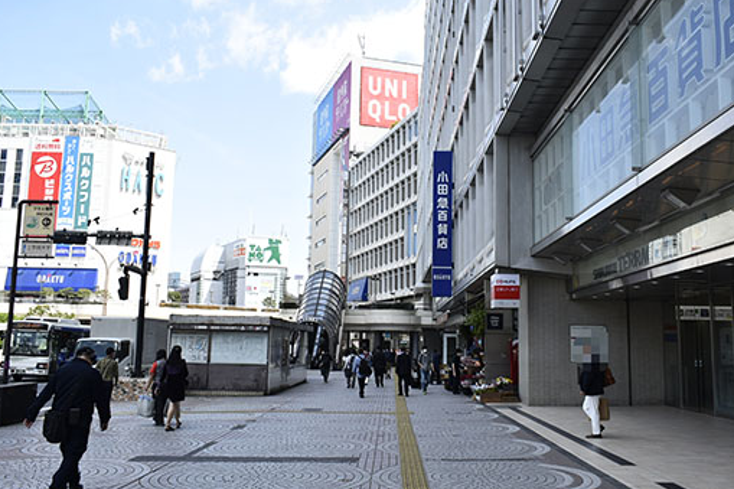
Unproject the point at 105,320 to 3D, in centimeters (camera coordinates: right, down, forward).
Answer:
(-1218, 357, 3430)

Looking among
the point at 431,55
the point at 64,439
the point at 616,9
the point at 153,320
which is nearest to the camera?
the point at 64,439

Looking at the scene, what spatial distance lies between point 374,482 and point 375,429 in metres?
5.38

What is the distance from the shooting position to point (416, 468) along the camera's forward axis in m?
9.18

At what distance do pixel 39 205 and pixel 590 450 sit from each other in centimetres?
1671

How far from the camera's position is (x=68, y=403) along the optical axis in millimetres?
7474

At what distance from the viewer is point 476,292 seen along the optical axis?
28.0 meters

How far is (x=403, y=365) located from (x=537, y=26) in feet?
37.3

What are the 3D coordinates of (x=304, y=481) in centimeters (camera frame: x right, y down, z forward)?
(-71, 272, 834)

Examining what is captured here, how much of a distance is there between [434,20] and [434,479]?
4056 centimetres

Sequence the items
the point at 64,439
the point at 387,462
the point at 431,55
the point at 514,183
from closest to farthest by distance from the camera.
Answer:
the point at 64,439, the point at 387,462, the point at 514,183, the point at 431,55

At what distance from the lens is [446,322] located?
45330 millimetres

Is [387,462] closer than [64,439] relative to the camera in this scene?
No

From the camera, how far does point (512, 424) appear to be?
47.3ft

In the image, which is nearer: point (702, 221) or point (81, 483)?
point (81, 483)

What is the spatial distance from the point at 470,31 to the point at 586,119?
14184 mm

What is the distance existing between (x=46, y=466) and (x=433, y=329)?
185 ft

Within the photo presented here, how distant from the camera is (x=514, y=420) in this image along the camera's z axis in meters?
15.2

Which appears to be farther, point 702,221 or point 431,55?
point 431,55

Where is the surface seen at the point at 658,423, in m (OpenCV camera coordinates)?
(5.81, 3.57, 14.18)

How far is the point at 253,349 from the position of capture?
22604 millimetres

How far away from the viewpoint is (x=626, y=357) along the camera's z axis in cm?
1828

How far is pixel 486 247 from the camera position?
21118 millimetres
